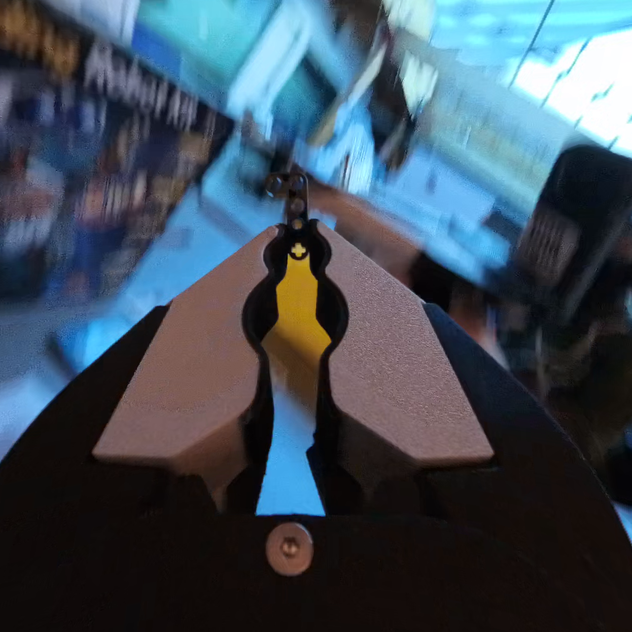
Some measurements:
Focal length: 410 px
Looking through the camera, the thin black perforated plastic strip located at x=295, y=199 is about 5.4 inches away.
From the camera's viewpoint, the closer of point x=192, y=321 and point x=111, y=470 is point x=111, y=470.
The actual distance between the thin black perforated plastic strip located at x=295, y=199 and point x=65, y=321 is close to 11.3 inches.
In camera coordinates, point x=105, y=6 has a depth of 12.5 inches.
In camera coordinates, point x=171, y=351 has a depth of 3.3 inches.
The distance between the camera and point x=181, y=398 comes out to 3.0 inches.
Between point x=65, y=321 and point x=325, y=265, the one that lies farther from the camera is point x=65, y=321.
